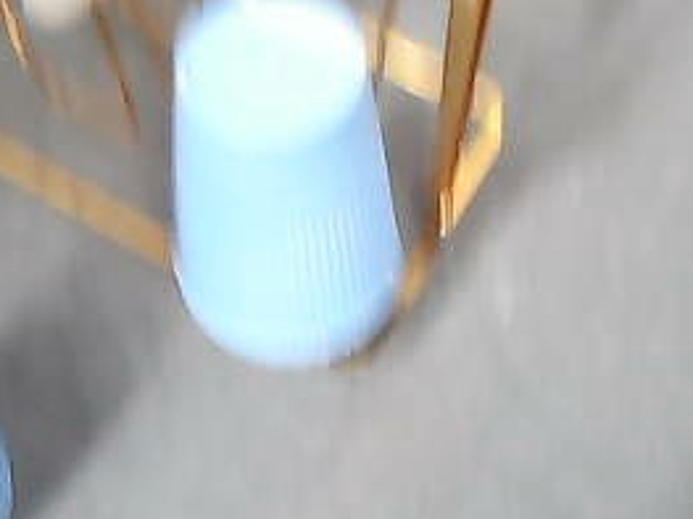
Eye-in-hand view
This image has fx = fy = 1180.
dist point (262, 472) to point (351, 130) (millimeters): 155
camera-to-point (472, 464) distance (millimeters): 446
depth to point (631, 185) (millimeters): 490
point (262, 472) camera depth (millimeters): 446
measured distance point (472, 464) to point (691, 219) (millimeters): 136
point (201, 201) depth estimate (millimeters): 368
depth to point (544, 56) (millimeters): 515
deeper object, point (691, 219) vs point (351, 130): point (691, 219)
